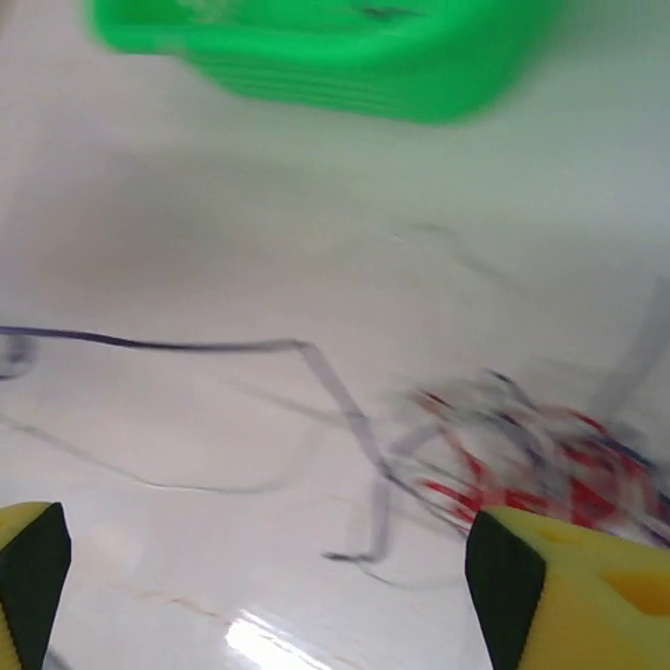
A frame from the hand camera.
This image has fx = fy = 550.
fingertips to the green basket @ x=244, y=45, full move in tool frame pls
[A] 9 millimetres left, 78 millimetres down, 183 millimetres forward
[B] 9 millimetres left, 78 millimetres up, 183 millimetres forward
B
